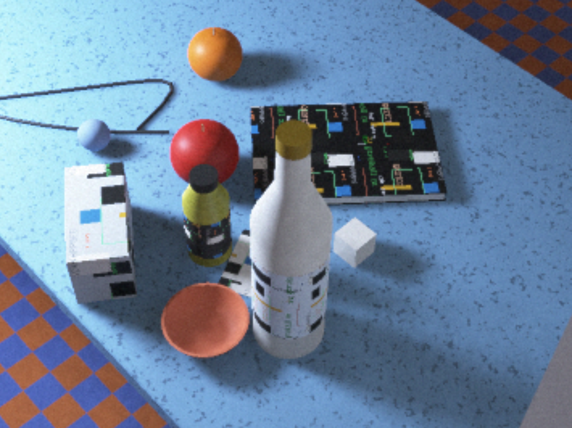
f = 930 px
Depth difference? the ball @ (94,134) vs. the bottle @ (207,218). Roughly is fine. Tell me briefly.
15 centimeters, approximately.

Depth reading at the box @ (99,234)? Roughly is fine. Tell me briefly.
It's about 97 centimeters away.

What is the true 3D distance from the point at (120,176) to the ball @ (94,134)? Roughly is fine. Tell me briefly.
Straight line: 12 centimeters.

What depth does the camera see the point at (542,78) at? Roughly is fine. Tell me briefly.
It's about 235 centimeters away.

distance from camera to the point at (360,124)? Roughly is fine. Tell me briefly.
Approximately 116 centimeters.

